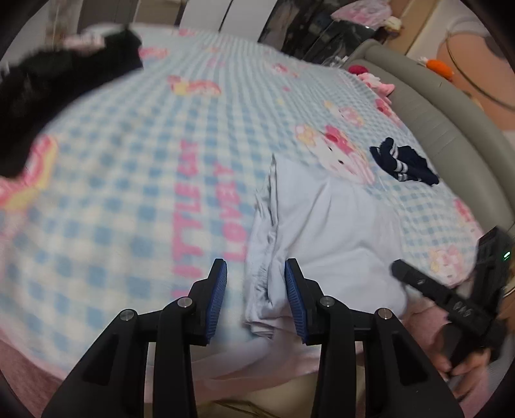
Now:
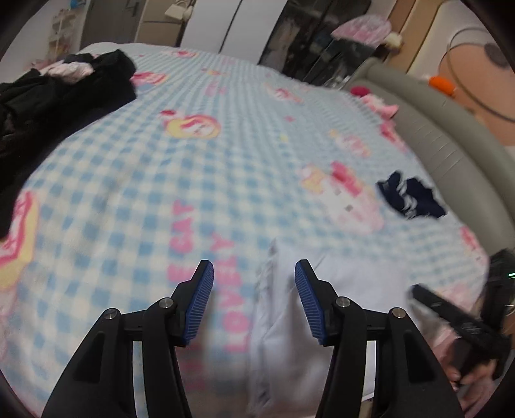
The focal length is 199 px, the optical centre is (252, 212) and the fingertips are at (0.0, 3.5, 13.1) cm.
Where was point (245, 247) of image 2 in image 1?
[244, 177]
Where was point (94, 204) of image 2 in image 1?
[108, 142]
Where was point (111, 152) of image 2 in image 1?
[123, 104]
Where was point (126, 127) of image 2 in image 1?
[136, 88]
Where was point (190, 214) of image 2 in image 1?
[195, 148]
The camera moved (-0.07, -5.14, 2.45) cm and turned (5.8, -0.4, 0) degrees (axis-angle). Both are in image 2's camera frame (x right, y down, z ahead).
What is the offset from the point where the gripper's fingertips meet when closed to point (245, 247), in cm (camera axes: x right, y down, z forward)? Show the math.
In image 1: (244, 177)
Lens distortion: small
With the camera's turn undone = (244, 177) rotated by (-5.8, 0.4, 0) degrees = (245, 197)
Disparity in y = 197 - 247 = -50 px
Pixels from centre = 197 - 212 = -15 px
Depth = (focal length × move down - pixels from centre × move ahead) / disparity = (199 × (-5.14) - (-15) × 2.45) / (-50) = (-1022.86 - (-36.75)) / (-50) = -986.11 / (-50) = 19.7 cm
Right of the camera = (x - centre x) × depth / focal length = (245 - 252) × 19.7 / 199 = -0.7 cm
Down from the camera = (y - centre y) × depth / focal length = (247 - 212) × 19.7 / 199 = 3.5 cm
Offset = (right, down, depth) - fingertips = (-0.7, 3.5, 19.7) - (0.0, 3.5, 13.1) = (-0.7, 0.0, 6.6) cm
Would closing now pinch that exact spot? no
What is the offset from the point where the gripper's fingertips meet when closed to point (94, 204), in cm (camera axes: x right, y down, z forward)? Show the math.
In image 1: (108, 142)
Lens distortion: too large to triangulate
Depth by eye ≈ 14.2 cm
Right of the camera ≈ -14.8 cm
Down from the camera ≈ -0.8 cm
Offset = (right, down, depth) - fingertips = (-14.8, -0.8, 14.2) - (0.0, 3.5, 13.1) = (-14.8, -4.3, 1.1) cm
Would closing now pinch that exact spot? no
